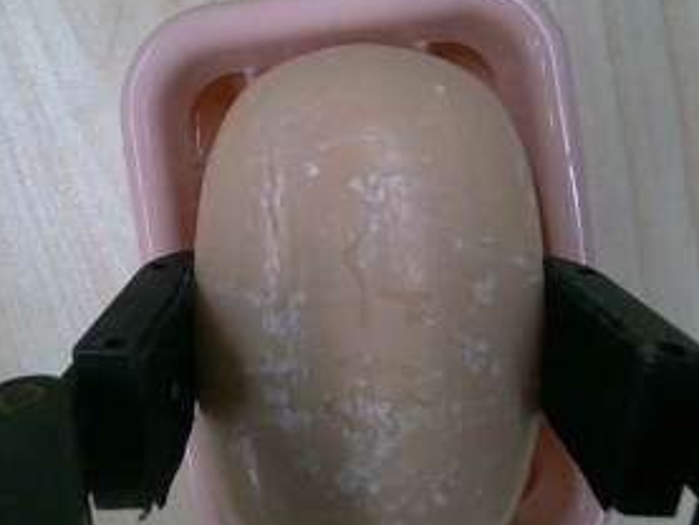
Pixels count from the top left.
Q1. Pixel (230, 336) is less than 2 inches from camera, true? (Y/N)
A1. N

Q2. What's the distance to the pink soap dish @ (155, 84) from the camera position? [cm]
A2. 9.8 centimetres

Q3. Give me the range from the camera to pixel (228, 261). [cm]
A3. 7.5 centimetres

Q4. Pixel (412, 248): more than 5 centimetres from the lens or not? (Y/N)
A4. Y

